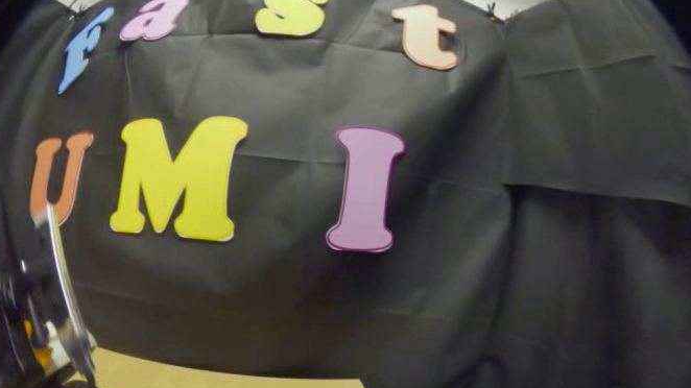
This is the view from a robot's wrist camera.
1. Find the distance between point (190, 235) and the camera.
~73.1 centimeters.
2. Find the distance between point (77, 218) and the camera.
~68.7 centimeters.
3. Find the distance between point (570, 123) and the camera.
~76.7 centimeters.
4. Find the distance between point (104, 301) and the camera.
~66.2 centimeters.
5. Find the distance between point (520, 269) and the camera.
~83.6 centimeters.
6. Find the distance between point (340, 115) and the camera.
~82.9 centimeters.
